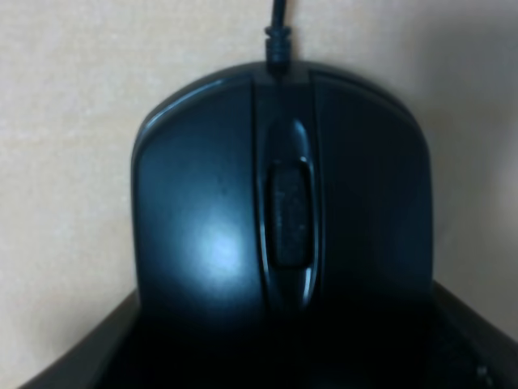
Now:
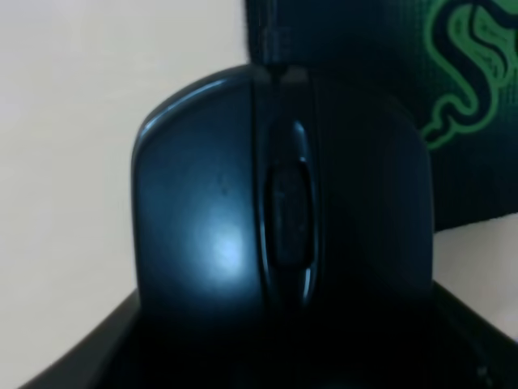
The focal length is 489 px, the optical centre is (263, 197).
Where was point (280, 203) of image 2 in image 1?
moved
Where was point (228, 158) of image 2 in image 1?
moved
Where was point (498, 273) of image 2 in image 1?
out of view
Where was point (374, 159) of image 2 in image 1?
moved
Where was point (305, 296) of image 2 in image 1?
moved
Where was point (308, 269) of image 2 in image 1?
moved
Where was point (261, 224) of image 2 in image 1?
moved
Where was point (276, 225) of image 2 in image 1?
moved
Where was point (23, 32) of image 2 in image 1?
out of view
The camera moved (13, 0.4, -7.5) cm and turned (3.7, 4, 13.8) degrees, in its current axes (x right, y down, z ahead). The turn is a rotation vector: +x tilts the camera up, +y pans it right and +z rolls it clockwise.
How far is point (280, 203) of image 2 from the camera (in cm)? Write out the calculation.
Match in image 1: it moved, so can't triangulate
Depth ≈ 8.8 cm
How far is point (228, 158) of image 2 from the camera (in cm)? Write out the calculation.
Match in image 1: it moved, so can't triangulate
Depth ≈ 8.9 cm
